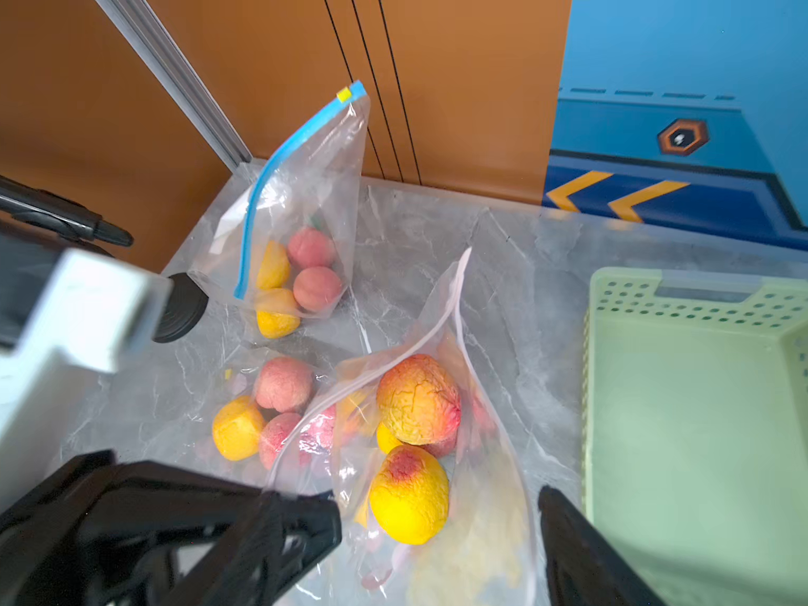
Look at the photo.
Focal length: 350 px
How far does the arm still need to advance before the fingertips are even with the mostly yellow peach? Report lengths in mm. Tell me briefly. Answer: Still 117 mm.
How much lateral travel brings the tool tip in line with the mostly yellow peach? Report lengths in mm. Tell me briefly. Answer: 3 mm to the left, approximately.
